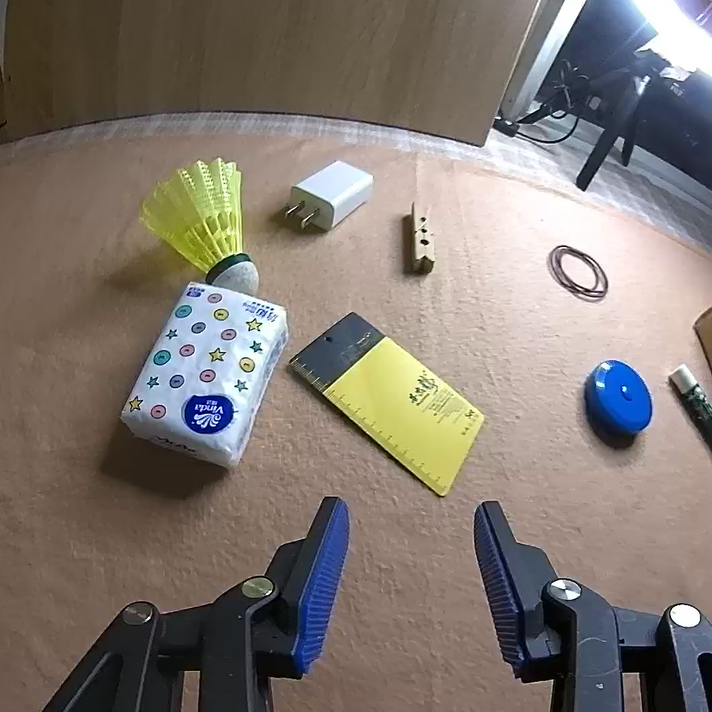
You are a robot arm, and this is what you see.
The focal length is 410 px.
The answer for where the shuttlecock is vertically in the image relative to the yellow notepad is up.
Relative to the yellow notepad, the shuttlecock is on the left in the image.
the on-screen vertical direction for getting the charger to the tissue pack is down
To reach the tissue pack, the charger would have to move horizontally in the image, toward the left.
